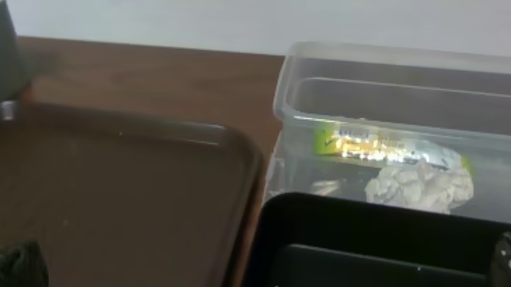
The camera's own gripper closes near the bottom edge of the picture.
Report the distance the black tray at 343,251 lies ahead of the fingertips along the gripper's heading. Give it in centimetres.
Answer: 18 cm
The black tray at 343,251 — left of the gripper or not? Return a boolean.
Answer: False
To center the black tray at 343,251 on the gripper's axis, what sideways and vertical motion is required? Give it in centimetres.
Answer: Right: 6 cm, down: 15 cm
